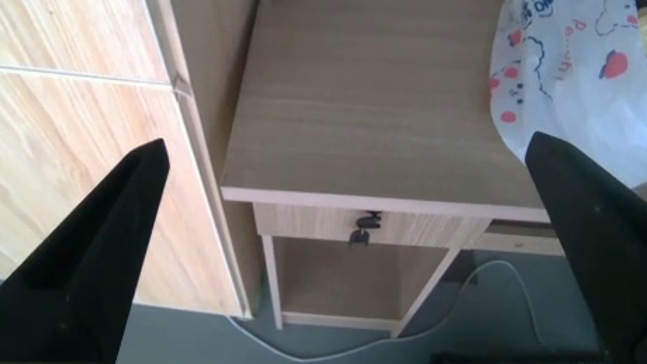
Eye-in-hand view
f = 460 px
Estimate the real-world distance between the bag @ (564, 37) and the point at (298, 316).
0.784 meters
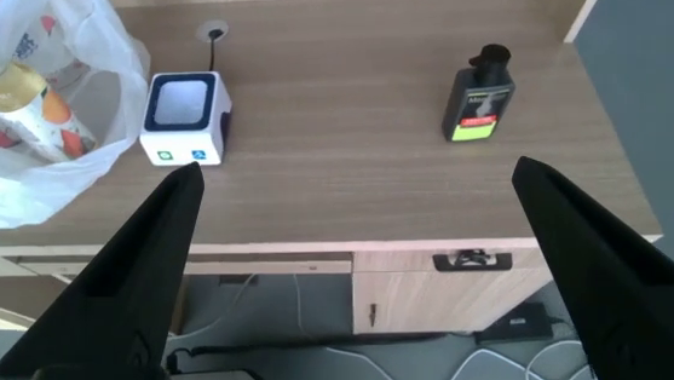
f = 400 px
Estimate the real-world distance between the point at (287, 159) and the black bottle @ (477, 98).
0.244 meters
